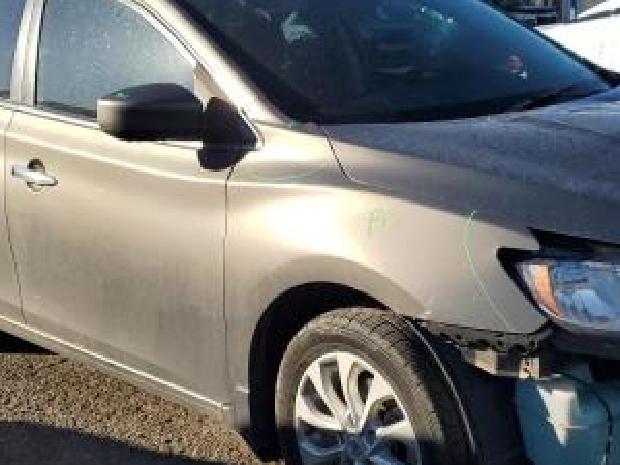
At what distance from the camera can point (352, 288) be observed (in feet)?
9.05

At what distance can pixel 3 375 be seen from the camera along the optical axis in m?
4.64

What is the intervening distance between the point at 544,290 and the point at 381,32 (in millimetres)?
1472

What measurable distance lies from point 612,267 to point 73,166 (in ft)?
6.45

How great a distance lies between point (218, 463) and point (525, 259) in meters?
1.61

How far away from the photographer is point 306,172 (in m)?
2.92

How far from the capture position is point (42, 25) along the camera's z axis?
4.00 metres

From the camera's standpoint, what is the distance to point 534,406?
246cm

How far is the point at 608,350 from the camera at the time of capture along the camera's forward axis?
2.35m

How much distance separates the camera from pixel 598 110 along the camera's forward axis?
129 inches

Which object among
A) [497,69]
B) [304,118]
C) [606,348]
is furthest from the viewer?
[497,69]

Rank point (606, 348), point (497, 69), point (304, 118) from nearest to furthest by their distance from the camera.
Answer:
point (606, 348) → point (304, 118) → point (497, 69)

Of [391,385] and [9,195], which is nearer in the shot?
[391,385]

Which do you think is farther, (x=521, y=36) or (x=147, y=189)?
(x=521, y=36)

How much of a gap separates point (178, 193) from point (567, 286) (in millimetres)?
1324

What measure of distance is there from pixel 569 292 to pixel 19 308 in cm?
239

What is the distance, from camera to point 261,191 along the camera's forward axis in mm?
3008

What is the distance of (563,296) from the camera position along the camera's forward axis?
2.41m

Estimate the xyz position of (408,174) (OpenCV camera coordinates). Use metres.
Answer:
(0.25, -0.15, 2.73)

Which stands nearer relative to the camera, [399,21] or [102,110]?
[102,110]

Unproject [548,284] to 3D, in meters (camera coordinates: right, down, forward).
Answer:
(0.55, 0.12, 2.44)

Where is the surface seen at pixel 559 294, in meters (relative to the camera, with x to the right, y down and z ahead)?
(0.57, 0.14, 2.42)

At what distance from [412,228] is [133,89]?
983 millimetres
